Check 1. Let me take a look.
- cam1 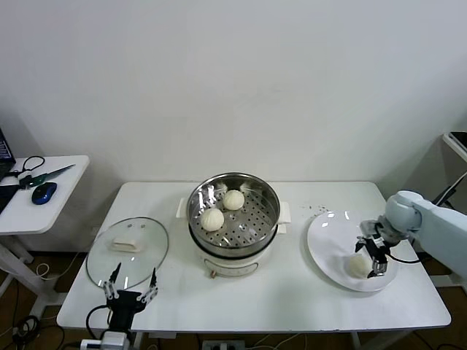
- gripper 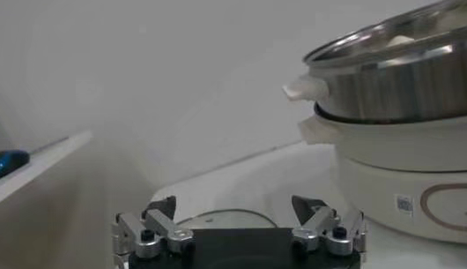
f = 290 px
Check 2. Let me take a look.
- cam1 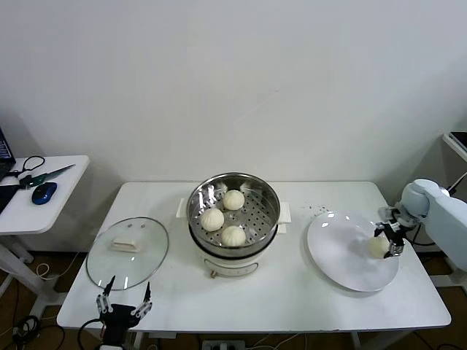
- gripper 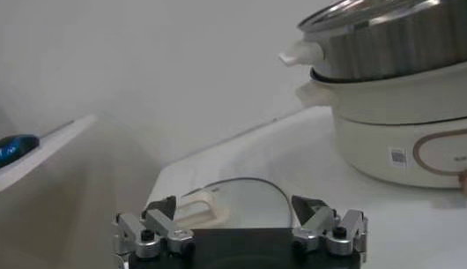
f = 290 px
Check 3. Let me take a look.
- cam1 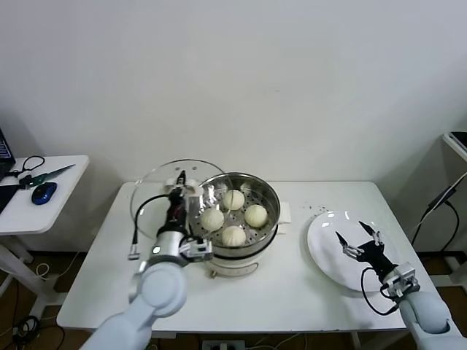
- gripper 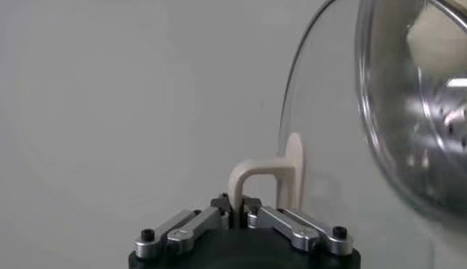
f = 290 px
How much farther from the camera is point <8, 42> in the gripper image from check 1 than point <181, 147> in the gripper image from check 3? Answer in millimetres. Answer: 92 mm.
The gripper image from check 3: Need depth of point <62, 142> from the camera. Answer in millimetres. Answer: 566 mm.
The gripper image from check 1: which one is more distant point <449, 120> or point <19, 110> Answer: Point <19, 110>.
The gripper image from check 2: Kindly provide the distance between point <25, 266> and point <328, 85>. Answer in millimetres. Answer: 1046 mm.
